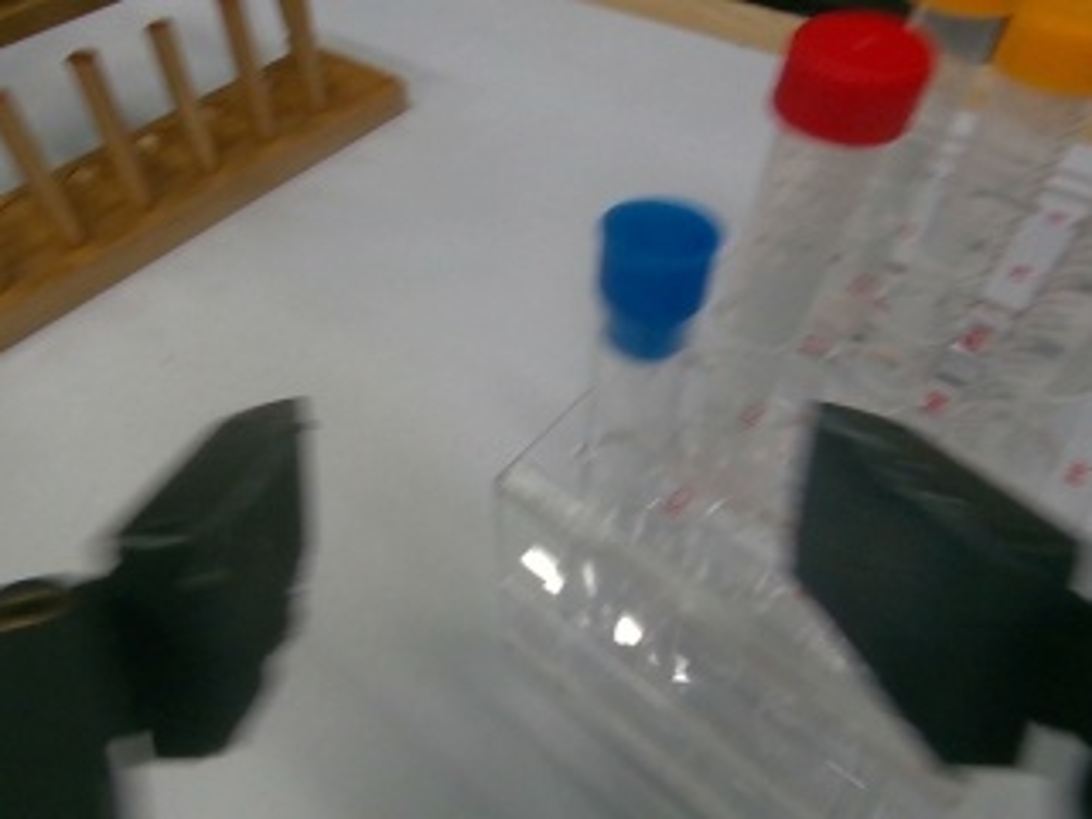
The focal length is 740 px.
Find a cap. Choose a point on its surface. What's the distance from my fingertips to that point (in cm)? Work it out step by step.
Where the fingertips would meet: at (535, 452), depth ≈ 11.2 cm
Cap: at (858, 59), depth ≈ 10.5 cm
Forward = object depth - fingertip depth = 10.5 - 11.2 = -0.7 cm
Right of the fingertips ≈ 4.6 cm
Down from the fingertips ≈ -5.6 cm
Total distance = √(forward² + right² + down²) = √((-0.7)² + 4.6² + (-5.6)²) = 7.3 cm
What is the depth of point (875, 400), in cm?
14.1
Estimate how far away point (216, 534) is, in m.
0.064
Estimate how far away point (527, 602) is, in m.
0.163
